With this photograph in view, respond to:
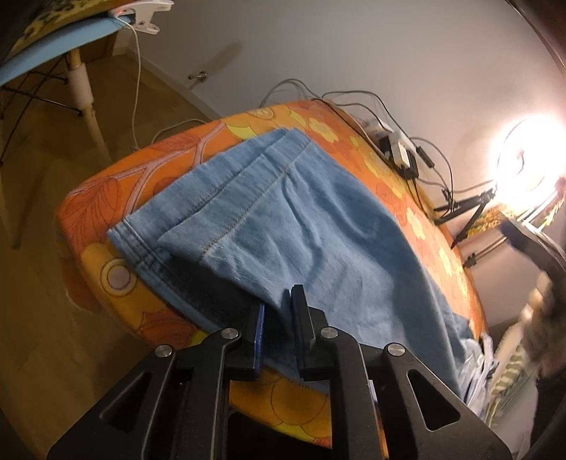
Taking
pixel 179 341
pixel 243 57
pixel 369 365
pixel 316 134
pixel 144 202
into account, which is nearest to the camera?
pixel 369 365

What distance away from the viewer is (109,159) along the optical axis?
39.1 centimetres

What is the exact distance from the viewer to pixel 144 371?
51 millimetres

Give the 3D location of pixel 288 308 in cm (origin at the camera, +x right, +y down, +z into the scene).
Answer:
(0.5, 3.7, 10.5)

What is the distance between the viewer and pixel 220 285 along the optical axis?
4.29 inches

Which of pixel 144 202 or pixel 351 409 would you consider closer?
pixel 351 409

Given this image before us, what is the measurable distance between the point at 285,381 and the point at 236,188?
0.14 m

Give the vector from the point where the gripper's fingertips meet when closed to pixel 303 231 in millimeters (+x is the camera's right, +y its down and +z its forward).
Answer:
(18, -38, 31)

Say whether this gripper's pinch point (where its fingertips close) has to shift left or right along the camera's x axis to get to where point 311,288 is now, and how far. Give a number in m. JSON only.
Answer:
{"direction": "right", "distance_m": 0.022}

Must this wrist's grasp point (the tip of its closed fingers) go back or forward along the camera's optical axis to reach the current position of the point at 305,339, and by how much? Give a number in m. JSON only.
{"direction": "back", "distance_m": 0.056}

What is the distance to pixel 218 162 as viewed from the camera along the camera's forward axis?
6.59 inches

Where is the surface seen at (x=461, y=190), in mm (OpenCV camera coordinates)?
(514, -127, 439)

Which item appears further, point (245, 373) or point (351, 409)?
point (245, 373)

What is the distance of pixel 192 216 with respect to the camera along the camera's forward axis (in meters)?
0.13

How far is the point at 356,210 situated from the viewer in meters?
0.21

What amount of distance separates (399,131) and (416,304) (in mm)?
406

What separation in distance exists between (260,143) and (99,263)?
0.595 ft

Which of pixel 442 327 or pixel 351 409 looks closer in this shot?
pixel 351 409

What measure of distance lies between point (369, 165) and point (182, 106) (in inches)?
28.05

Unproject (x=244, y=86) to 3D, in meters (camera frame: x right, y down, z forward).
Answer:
(-0.112, -0.479, 0.576)

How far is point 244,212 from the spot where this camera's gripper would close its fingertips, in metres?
0.06

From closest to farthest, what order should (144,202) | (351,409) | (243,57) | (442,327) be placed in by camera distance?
(351,409) → (144,202) → (442,327) → (243,57)

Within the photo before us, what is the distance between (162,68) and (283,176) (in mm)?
957

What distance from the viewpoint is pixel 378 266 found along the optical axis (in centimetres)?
18.5

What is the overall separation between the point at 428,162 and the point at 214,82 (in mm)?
723

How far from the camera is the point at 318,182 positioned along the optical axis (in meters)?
0.21

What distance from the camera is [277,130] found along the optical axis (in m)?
0.24
